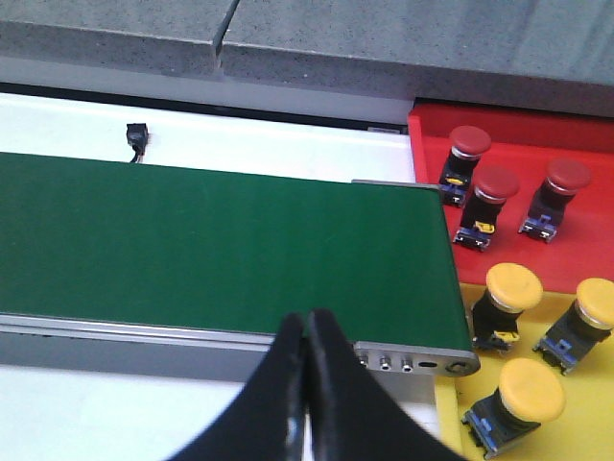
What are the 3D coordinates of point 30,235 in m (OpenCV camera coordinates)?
(-0.195, 0.012, 0.339)

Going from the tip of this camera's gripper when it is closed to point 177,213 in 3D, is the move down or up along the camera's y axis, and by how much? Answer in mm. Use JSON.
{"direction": "up", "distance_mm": 36}

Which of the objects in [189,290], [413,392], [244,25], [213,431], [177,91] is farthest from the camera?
[177,91]

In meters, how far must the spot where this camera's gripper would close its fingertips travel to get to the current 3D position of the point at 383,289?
0.220

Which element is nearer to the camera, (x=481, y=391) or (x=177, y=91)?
(x=481, y=391)

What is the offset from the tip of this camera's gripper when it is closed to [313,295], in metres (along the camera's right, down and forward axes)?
(0.003, 0.020, 0.206)

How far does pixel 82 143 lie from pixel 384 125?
13.45 inches

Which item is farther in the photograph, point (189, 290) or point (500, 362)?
point (500, 362)

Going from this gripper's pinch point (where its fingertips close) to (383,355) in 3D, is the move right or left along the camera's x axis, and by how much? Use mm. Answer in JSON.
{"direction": "right", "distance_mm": 47}

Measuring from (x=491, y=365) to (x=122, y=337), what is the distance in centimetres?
26.9

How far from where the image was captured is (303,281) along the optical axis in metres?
0.329

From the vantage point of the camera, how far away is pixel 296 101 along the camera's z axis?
55.1cm

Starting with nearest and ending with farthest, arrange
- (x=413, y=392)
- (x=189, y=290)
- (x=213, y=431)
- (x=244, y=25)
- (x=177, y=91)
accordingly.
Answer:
(x=213, y=431), (x=189, y=290), (x=413, y=392), (x=244, y=25), (x=177, y=91)

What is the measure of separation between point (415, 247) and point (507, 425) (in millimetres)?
130

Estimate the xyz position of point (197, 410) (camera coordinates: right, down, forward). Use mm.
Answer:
(-75, 134, 333)

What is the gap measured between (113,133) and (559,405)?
483 mm

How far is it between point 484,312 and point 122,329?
0.253m

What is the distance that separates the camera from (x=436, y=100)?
52.8 cm

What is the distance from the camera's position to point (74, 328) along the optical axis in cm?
30.0

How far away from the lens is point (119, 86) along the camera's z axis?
0.559 m

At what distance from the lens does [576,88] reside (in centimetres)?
49.4

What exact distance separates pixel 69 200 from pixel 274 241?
161 millimetres

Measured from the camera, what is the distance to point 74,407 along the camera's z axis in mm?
329

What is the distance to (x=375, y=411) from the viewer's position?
0.071 metres

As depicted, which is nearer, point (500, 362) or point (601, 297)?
point (601, 297)

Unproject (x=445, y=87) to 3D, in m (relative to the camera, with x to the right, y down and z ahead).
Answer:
(0.151, -0.140, 0.508)

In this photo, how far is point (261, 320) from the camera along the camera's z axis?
1.006 feet
